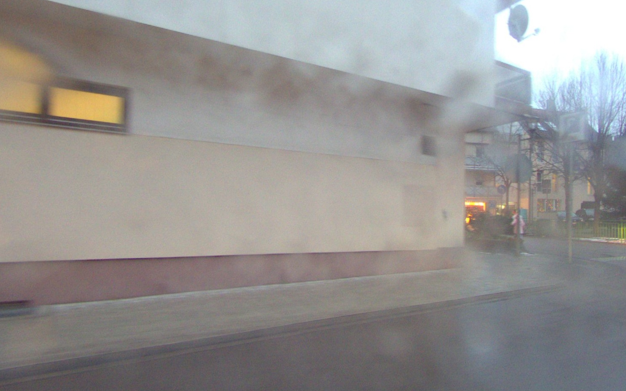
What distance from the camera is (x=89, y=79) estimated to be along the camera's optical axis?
20.5ft

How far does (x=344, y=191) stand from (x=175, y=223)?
335 cm

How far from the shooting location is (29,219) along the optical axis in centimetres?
584

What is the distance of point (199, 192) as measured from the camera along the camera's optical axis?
23.0 ft

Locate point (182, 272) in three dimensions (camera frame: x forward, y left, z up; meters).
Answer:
(6.83, 2.11, -1.20)

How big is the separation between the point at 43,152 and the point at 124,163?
102cm

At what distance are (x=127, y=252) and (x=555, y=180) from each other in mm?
46901

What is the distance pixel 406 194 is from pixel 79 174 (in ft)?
20.6

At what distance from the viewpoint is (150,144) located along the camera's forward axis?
6596mm

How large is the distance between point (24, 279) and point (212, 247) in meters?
2.58

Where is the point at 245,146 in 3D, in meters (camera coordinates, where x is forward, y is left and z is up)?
(7.39, 1.18, 0.83)

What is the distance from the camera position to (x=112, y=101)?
6.45m

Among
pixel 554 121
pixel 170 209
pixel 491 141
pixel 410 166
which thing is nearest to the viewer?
pixel 170 209

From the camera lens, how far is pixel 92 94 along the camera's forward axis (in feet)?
20.8

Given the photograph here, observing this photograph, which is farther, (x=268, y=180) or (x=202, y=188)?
(x=268, y=180)

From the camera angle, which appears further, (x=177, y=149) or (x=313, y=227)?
(x=313, y=227)

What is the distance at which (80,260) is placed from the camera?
6148mm

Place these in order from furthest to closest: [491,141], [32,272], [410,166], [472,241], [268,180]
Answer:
[491,141] → [472,241] → [410,166] → [268,180] → [32,272]

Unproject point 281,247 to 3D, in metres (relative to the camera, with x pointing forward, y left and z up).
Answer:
(7.71, 0.57, -0.92)

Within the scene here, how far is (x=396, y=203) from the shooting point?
9.08m

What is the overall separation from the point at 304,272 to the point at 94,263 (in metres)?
3.53

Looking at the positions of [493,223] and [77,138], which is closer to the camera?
[77,138]

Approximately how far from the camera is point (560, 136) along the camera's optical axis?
11609mm
